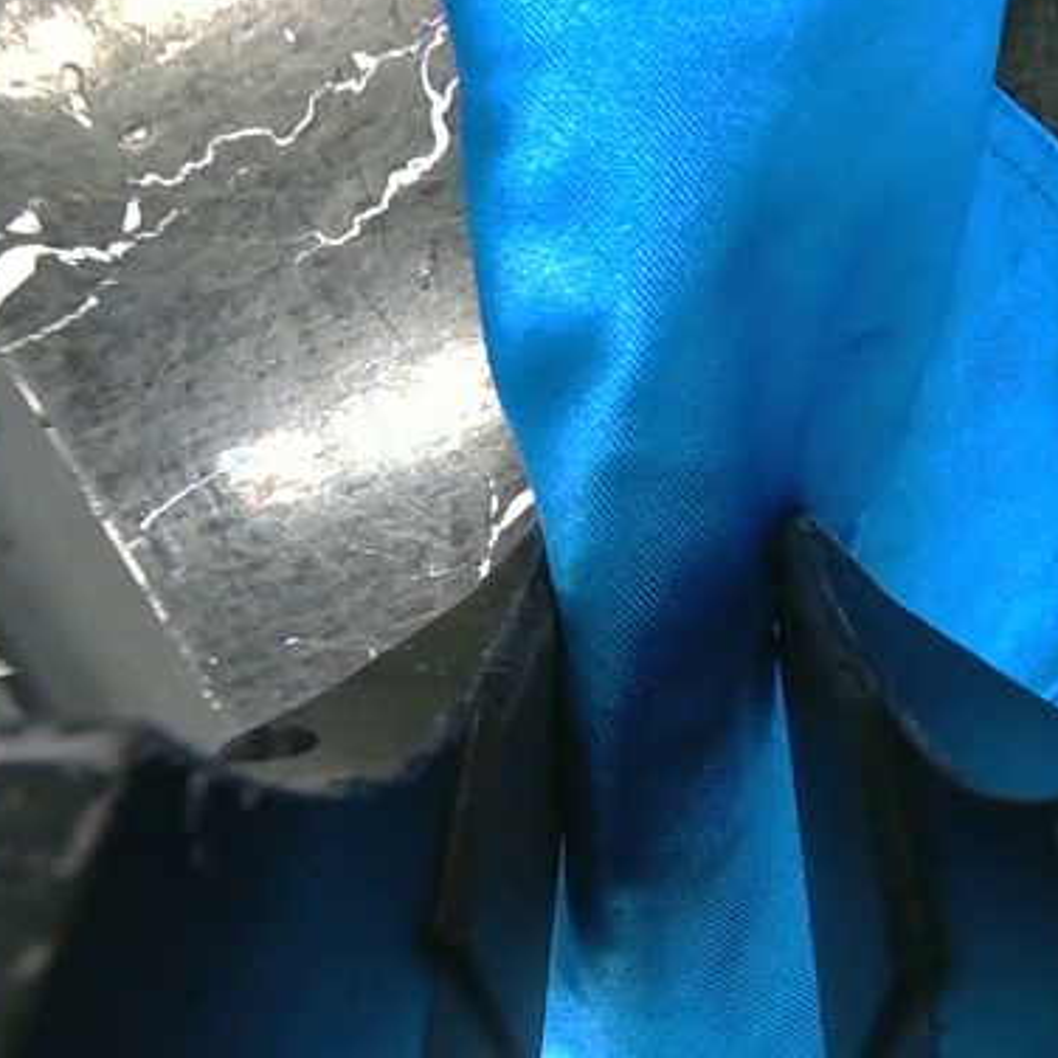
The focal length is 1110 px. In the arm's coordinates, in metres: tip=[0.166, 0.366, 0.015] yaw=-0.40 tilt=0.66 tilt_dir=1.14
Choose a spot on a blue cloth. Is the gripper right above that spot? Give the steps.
Blue cloth: pixel (797, 271)
Where the gripper would land: (679, 538)
Error right in the image ≈ 0.013 m
Error up in the image ≈ 0.038 m
Image right, in the arm's axes = (cos(yaw), sin(yaw)) = (cos(-0.40), sin(-0.40)) = (0.921, -0.389)
Image up, in the arm's axes = (-sin(yaw), cos(yaw)) = (0.389, 0.921)
Move = error right × image right + error up × image up = 0.013 × (0.921, -0.389) + 0.038 × (0.389, 0.921) = (0.027, 0.030) m
New position = tip + move = (0.166, 0.366) + (0.027, 0.030) = (0.193, 0.396) m
Length of the move = √(0.027² + 0.030²) = 0.040 m
Lined up (within 0.02 m)? 0.040 ≥ 0.02, so no
